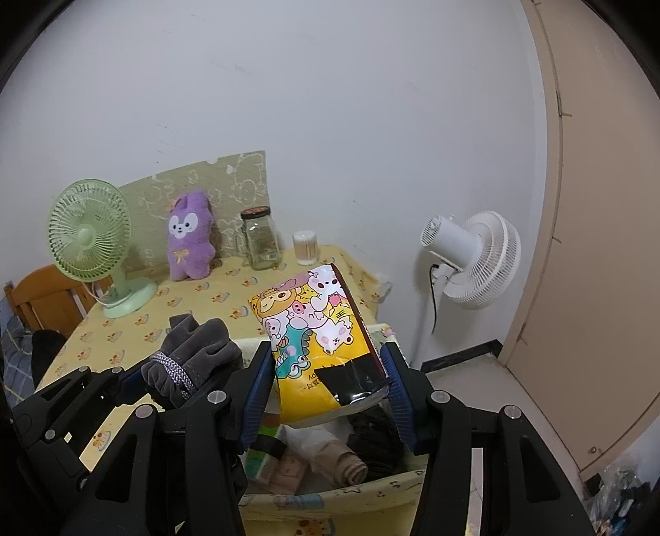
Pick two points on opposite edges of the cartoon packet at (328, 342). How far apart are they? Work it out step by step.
Real size: about 4.3 cm
Edge pixels: (275, 365), (366, 327)
Size in pixels = sqrt((366 - 275)^2 + (365 - 327)^2) = 99 px
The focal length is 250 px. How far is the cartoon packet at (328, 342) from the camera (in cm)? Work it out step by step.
Depth = focal length * real size / size in pixels = 250 * 4.3 / 99 = 10.9 cm
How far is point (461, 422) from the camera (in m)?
0.060
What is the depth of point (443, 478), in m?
0.042
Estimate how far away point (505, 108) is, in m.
0.558
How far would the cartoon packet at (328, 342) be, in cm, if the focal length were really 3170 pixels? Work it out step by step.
Depth = focal length * real size / size in pixels = 3170 * 4.3 / 99 = 137.7 cm
